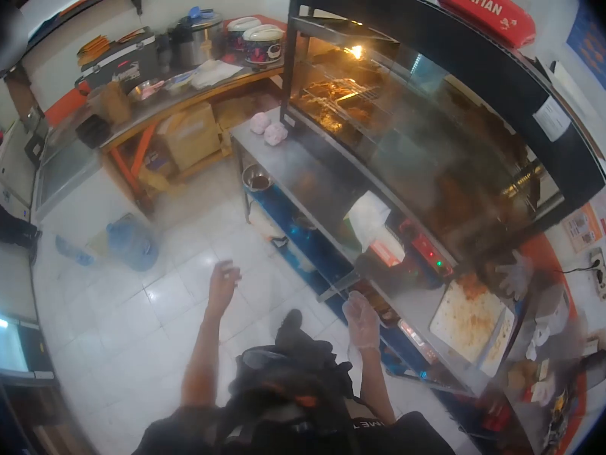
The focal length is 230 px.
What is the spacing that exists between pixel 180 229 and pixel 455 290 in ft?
5.262

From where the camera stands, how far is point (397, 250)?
0.718 metres

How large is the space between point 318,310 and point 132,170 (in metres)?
1.496

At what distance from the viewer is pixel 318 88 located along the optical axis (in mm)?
761

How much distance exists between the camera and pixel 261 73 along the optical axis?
1181 millimetres

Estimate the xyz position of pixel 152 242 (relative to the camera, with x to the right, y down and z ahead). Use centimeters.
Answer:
(-101.2, 10.4, 133.7)

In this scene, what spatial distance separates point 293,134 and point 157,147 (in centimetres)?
95.4

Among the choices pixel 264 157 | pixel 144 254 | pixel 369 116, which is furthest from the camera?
pixel 144 254

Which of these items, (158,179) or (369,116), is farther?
(158,179)

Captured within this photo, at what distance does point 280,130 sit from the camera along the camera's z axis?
0.838 m

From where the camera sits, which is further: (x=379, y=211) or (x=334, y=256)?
(x=334, y=256)

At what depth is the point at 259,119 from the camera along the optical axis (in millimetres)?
854

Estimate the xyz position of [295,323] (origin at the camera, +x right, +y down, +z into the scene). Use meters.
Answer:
(-0.043, 0.568, 1.301)

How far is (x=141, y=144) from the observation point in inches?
42.91

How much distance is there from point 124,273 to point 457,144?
72.96 inches

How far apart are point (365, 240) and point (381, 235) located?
80 mm

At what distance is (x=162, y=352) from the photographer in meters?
1.239

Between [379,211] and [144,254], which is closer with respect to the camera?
[379,211]

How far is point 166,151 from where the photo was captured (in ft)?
4.186

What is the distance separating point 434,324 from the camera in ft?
2.076

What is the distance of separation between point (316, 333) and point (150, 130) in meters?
1.621

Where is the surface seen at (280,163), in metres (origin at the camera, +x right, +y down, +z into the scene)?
(-0.090, -0.263, 0.931)

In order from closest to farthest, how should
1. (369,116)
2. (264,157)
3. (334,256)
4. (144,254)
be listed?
(369,116)
(264,157)
(334,256)
(144,254)
